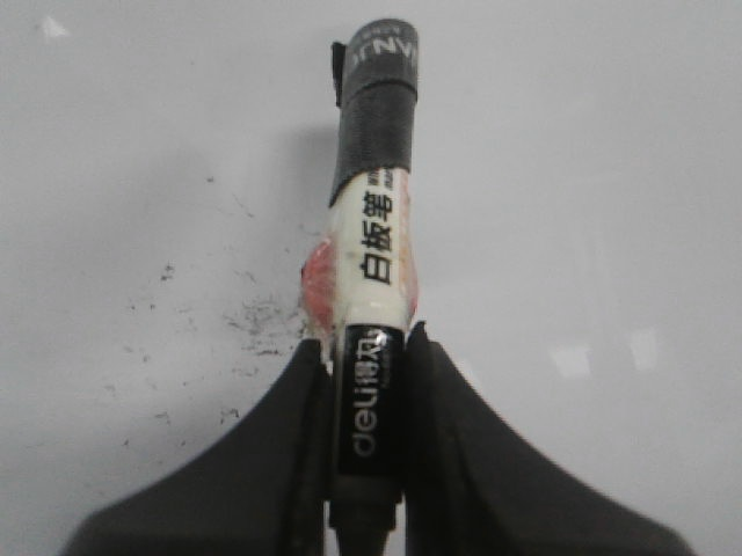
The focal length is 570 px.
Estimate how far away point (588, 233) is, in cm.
22.2
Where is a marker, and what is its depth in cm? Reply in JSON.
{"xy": [359, 280], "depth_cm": 12.0}
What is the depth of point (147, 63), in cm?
18.5
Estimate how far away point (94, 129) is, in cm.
19.2
